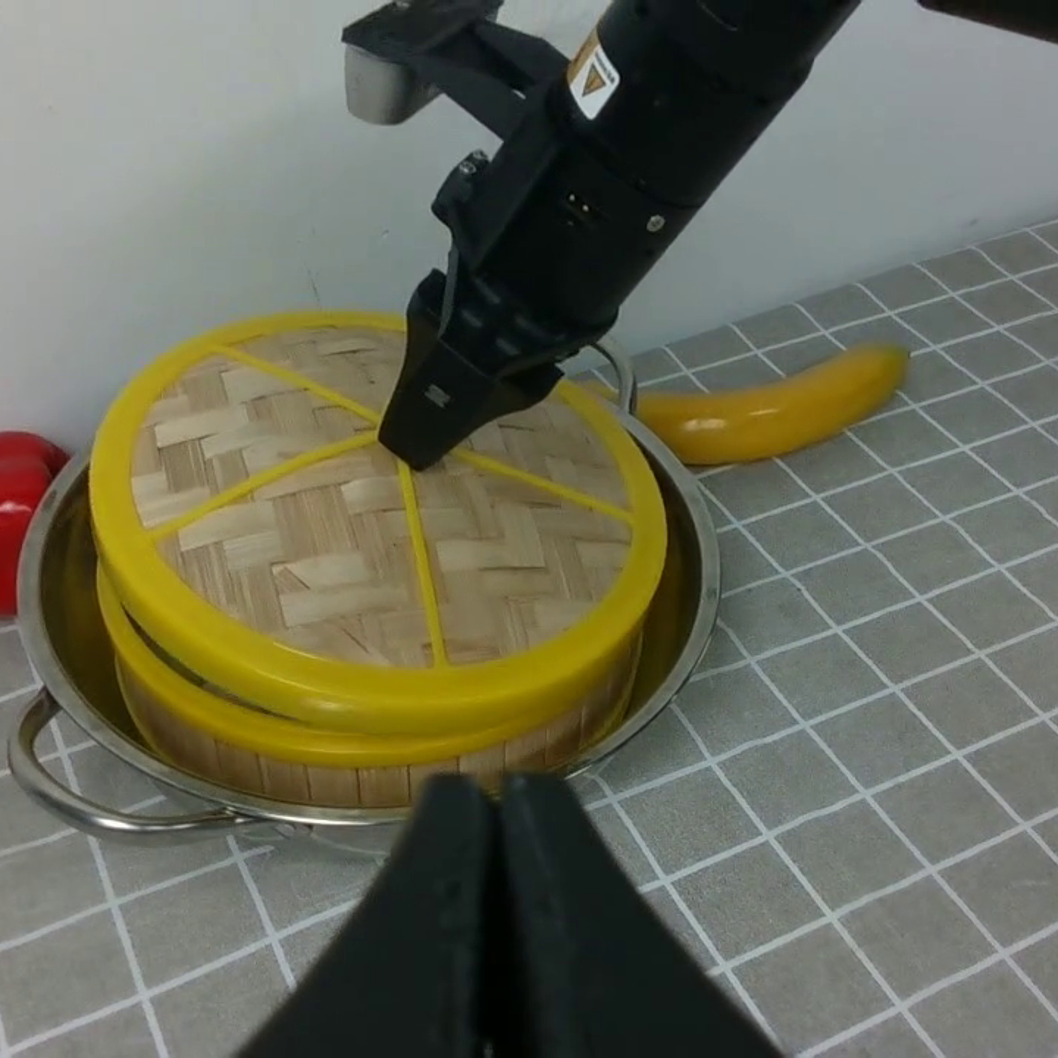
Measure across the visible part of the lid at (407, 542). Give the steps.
True size ≈ 21.4 cm
Endpoints: (100, 428), (636, 628)
Apparent size = √((636 − 100)² + (628 − 428)²) = 572 px
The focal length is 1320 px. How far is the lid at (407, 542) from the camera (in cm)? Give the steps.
Distance from the camera = focal length × true size / apparent size = 1320 × 21.4 / 572 = 49.4 cm
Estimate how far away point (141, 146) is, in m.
0.534
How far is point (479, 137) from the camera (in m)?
0.616
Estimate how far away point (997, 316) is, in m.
0.808
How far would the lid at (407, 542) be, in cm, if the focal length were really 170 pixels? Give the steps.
Distance from the camera = focal length × true size / apparent size = 170 × 21.4 / 572 = 6.4 cm
